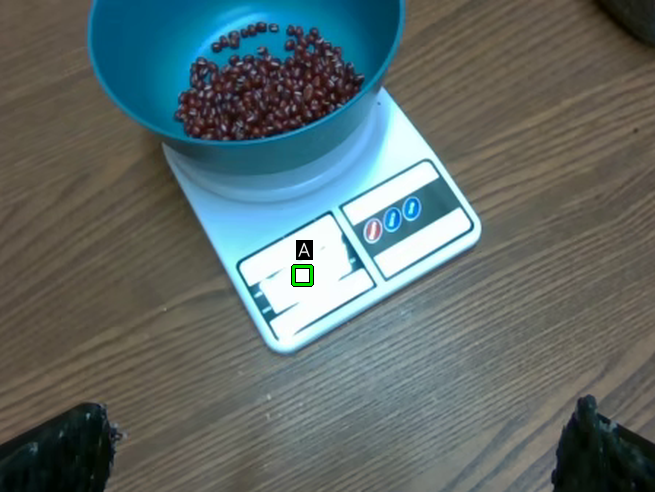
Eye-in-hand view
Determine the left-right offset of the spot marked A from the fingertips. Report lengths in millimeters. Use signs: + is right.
-24
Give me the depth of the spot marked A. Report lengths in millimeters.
286
